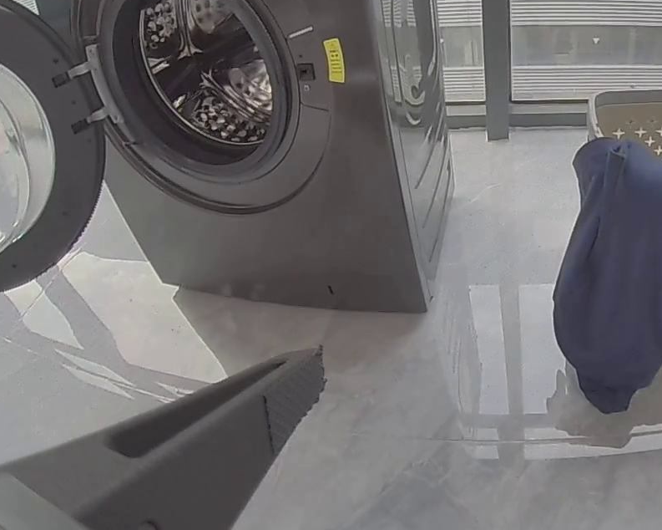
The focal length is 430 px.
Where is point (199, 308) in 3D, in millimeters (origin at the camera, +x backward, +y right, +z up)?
(-976, -274, -94)

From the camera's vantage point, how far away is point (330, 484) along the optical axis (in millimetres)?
648

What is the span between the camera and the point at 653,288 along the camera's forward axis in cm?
43.4

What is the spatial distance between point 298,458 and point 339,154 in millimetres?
453

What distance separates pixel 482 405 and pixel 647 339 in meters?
0.270

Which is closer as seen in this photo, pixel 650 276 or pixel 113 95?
pixel 650 276

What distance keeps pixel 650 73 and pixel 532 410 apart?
1086 millimetres

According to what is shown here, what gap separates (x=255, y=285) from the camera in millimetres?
887

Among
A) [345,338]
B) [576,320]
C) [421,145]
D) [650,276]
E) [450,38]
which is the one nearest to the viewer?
[650,276]

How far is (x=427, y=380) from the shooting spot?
2.344 ft

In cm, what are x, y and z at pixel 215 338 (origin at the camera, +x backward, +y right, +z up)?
(-90.7, -22.4, -14.3)

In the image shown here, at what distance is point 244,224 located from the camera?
76.6cm

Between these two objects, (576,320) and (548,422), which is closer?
(576,320)

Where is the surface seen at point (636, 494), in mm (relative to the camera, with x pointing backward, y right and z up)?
(-476, 360, -337)

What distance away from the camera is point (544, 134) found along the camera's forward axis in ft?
3.693

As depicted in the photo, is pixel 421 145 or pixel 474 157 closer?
pixel 421 145

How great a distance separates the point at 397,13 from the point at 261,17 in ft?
0.572

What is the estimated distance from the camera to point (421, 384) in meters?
0.715

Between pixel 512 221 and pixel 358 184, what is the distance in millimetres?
462

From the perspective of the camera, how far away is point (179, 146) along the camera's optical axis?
74.0 cm

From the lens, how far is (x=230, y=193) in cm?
72.5

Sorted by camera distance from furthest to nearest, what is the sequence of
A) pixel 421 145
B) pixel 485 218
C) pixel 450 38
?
pixel 450 38 → pixel 485 218 → pixel 421 145

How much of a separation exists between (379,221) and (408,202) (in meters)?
0.053
